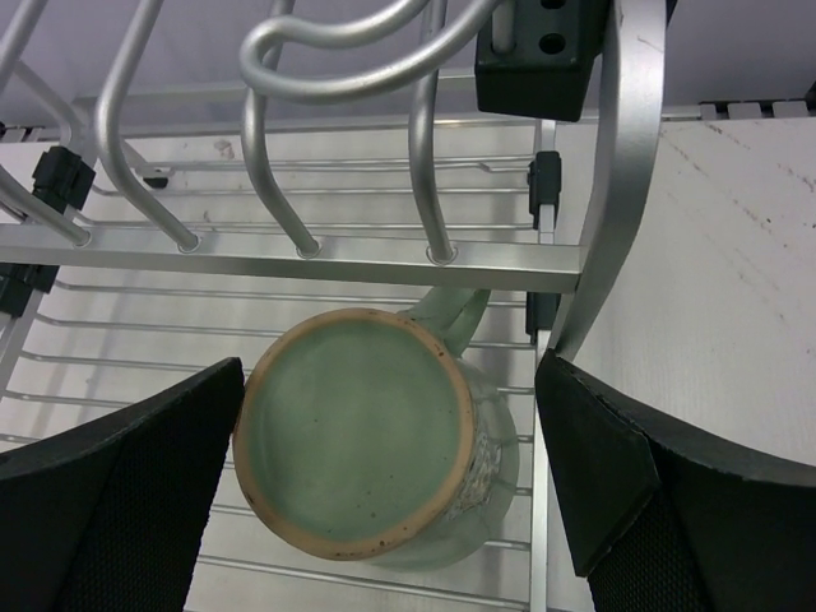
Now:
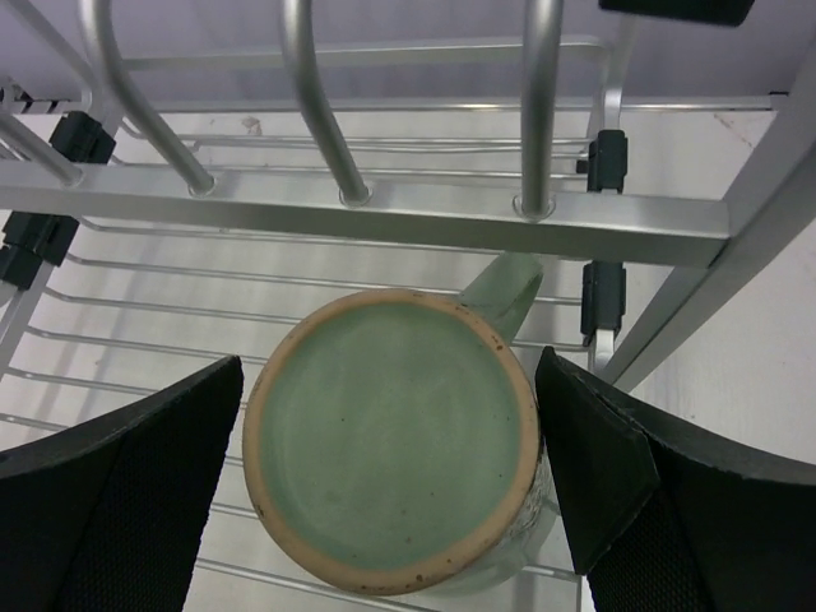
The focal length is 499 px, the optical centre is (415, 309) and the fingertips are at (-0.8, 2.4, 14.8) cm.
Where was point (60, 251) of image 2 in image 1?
[49, 279]
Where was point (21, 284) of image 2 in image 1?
[13, 313]
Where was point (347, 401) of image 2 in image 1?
[318, 405]
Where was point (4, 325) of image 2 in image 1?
[0, 352]
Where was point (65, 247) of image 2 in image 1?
[53, 276]
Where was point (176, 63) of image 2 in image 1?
[151, 99]
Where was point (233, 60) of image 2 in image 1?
[207, 94]
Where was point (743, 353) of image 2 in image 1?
[678, 340]
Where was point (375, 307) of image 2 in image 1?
[337, 325]
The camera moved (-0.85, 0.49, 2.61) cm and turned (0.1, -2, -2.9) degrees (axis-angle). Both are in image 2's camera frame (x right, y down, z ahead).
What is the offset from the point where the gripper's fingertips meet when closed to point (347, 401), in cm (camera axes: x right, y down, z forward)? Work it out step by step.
Same point in image 1: (318, 405)
Lens distortion: small
Corrected for the turn = (318, 405) rotated by (-0.1, 2, 2.9) degrees = (331, 401)
Disparity in x = 331 − 347 = -16 px
Pixels from centre = 331 − 415 = -84 px
Depth = (focal length × move right − pixels from centre × move ahead) / disparity = (499 × (-0.85) − (-84) × 2.61) / (-16) = (-424.15 − (-219.24)) / (-16) = -204.91 / (-16) = 12.8 cm
Right of the camera = (x − centre x) × depth / focal length = (347 − 415) × 12.8 / 499 = -1.7 cm
Down from the camera = (y − centre y) × depth / focal length = (401 − 309) × 12.8 / 499 = 2.4 cm
From the fingertips = (right, down, depth) − fingertips = (-1.7, 2.4, 12.8) − (-0.8, 2.4, 14.8) = (-0.9, 0.0, -2.0) cm
Is that point where the fingertips would close? maybe
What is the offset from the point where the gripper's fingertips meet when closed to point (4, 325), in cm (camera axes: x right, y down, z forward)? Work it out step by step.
Same point in image 1: (0, 352)
Lens distortion: small
Corrected for the turn = (0, 352) rotated by (-0.1, 2, 2.9) degrees = (27, 332)
Disparity in x = 27 − 4 = 23 px
Pixels from centre = 27 − 415 = -388 px
Depth = (focal length × move right − pixels from centre × move ahead) / disparity = (499 × (-0.85) − (-388) × 2.61) / 23 = (-424.15 − (-1012.68)) / 23 = 588.53 / 23 = 25.6 cm
Right of the camera ≈ -21.5 cm
Down from the camera ≈ 0.8 cm
From the fingertips = (right, down, depth) − fingertips = (-21.5, 0.8, 25.6) − (-0.8, 2.4, 14.8) = (-20.7, -1.6, 10.8) cm
Is that point where the fingertips would close? no
